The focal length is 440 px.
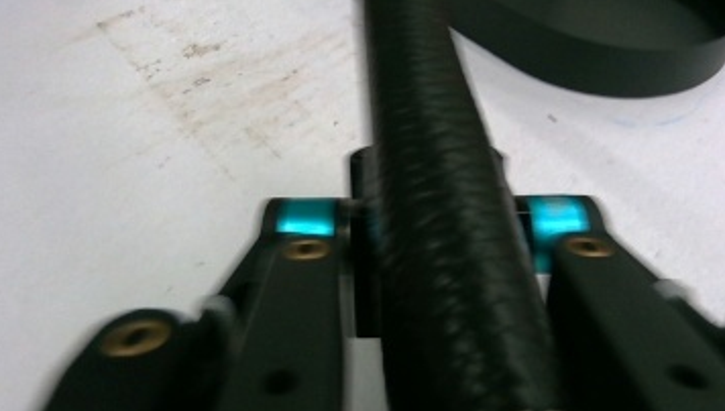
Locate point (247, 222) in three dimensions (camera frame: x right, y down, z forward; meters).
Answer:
(-0.048, 0.007, 0.188)

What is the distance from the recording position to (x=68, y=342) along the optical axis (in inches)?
6.36

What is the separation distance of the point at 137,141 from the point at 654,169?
24.3 cm

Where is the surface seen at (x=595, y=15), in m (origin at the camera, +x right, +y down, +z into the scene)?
(0.144, -0.118, 0.265)

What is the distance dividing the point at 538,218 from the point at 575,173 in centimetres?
12.4

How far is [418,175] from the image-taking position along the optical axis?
79 mm

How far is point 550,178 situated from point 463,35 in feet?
0.367

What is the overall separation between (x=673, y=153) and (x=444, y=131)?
170mm

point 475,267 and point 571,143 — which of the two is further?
point 571,143

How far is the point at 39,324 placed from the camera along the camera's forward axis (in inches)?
6.56

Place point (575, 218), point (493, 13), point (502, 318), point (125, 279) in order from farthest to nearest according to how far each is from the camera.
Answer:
point (493, 13)
point (125, 279)
point (575, 218)
point (502, 318)

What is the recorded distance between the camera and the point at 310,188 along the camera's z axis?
197 mm

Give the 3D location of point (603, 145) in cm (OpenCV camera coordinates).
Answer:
(11.4, -2.8, 20.1)

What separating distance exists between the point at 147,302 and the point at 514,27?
0.691 feet

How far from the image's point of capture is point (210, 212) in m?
0.192

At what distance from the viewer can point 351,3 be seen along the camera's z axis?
0.287m

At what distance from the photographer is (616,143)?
20.1cm

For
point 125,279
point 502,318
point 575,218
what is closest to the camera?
point 502,318

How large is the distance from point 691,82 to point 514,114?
0.094 m

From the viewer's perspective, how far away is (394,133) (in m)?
0.088

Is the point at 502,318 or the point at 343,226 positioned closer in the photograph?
the point at 502,318

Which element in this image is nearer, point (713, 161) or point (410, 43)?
point (410, 43)

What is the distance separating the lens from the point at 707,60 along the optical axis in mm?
205
